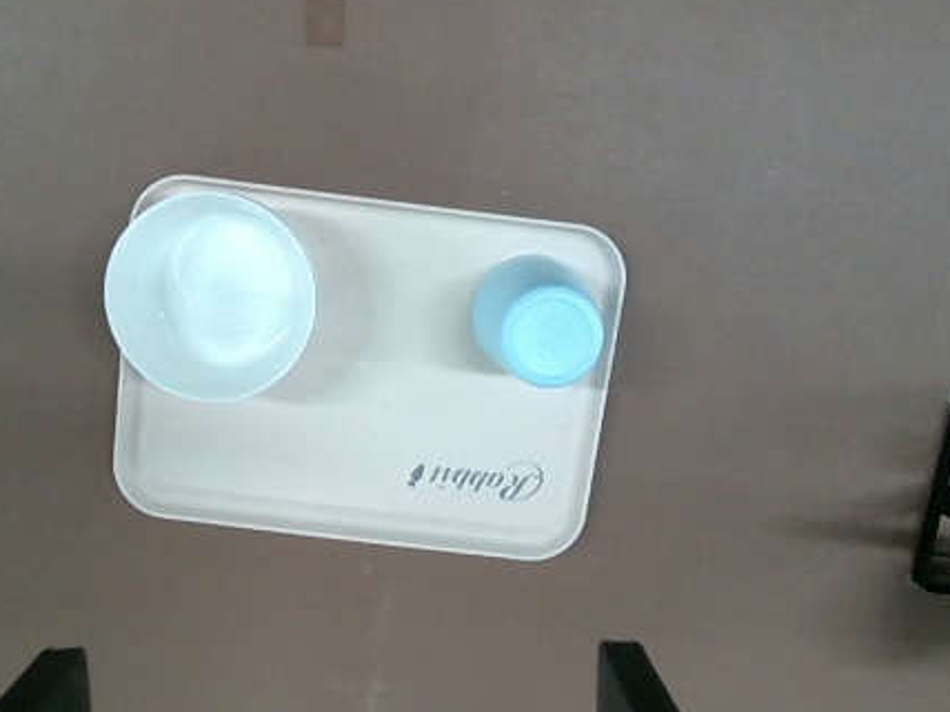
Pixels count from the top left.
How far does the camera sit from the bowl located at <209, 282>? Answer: 52.3 centimetres
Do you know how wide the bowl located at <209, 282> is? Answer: 11.8 centimetres
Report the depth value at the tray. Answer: 56.3 centimetres
